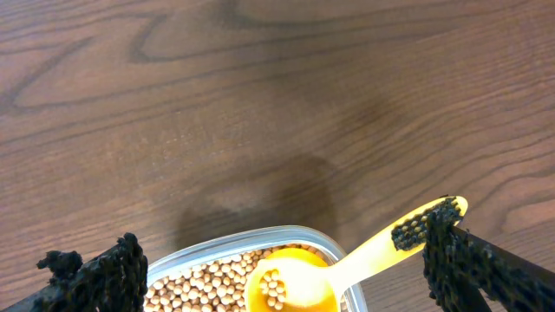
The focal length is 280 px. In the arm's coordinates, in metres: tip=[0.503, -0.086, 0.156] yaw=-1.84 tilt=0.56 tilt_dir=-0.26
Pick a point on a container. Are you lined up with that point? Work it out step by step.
Container: pixel (261, 238)
Where the gripper would land: (276, 226)
Offset right in the image ≈ -0.009 m
Offset up in the image ≈ -0.008 m
Image right, in the arm's axes = (cos(yaw), sin(yaw)) = (cos(-1.84), sin(-1.84)) = (-0.266, -0.964)
Image up, in the arm's axes = (-sin(yaw), cos(yaw)) = (0.964, -0.266)
Move = offset right × image right + offset up × image up = -0.009 × (-0.266, -0.964) + (-0.008) × (0.964, -0.266) = (-0.005, 0.011) m
Target = tip + move = (0.503, -0.086) + (-0.005, 0.011) = (0.498, -0.075) m
Length of the move = √((-0.005)² + 0.011²) = 0.012 m
Lined up (within 0.02 m)? 0.012 < 0.02, so yes
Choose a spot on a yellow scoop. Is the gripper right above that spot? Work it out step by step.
Yellow scoop: pixel (316, 282)
Where the gripper would land: (276, 226)
Offset right in the image ≈ 0.026 m
Offset up in the image ≈ -0.034 m
Image right, in the arm's axes = (cos(yaw), sin(yaw)) = (cos(-1.84), sin(-1.84)) = (-0.266, -0.964)
Image up, in the arm's axes = (-sin(yaw), cos(yaw)) = (0.964, -0.266)
Move = offset right × image right + offset up × image up = 0.026 × (-0.266, -0.964) + (-0.034) × (0.964, -0.266) = (-0.040, -0.016) m
Target = tip + move = (0.503, -0.086) + (-0.040, -0.016) = (0.463, -0.102) m
Length of the move = √((-0.040)² + (-0.016)²) = 0.043 m
Lined up (within 0.02 m)? 0.043 ≥ 0.02, so no
